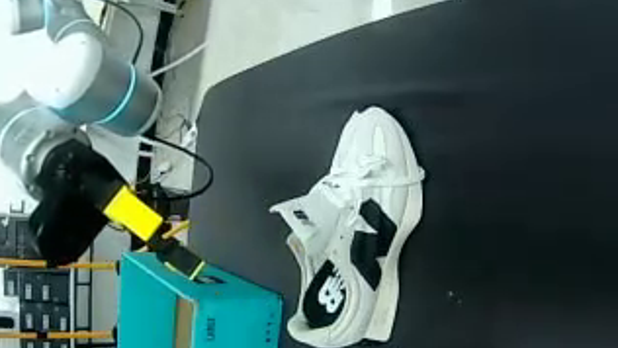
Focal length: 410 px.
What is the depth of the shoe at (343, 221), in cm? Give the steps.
Real size ≈ 28.2 cm
Edges: (311, 346), (372, 109)
Size in the image = √((372 - 311)² + (346 - 109)²) = 245 px
Depth = focal length · real size / size in the image = 410 · 28.2 / 245 = 47.2 cm
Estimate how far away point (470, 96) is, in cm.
39.7
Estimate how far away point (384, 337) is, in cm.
47.3
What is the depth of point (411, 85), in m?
0.464
